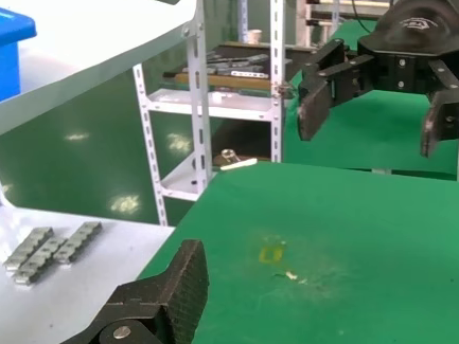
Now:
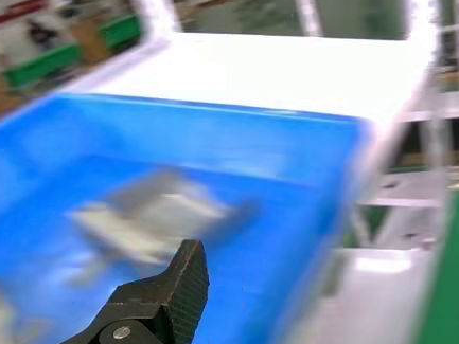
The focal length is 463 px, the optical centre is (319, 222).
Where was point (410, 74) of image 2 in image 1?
[154, 29]
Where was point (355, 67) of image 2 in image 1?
[100, 10]
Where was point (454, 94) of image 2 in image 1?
[261, 100]
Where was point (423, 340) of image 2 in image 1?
hidden
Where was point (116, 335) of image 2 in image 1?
on the gripper
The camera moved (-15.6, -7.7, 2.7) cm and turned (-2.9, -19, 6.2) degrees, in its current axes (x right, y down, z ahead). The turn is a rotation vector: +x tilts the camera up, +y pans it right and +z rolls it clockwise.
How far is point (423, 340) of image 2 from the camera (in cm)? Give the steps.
In image 1: hidden, so can't triangulate
Depth: about 59.2 cm
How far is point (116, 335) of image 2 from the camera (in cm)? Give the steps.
In image 1: it moves with the camera, so can't triangulate
Depth: about 10.5 cm
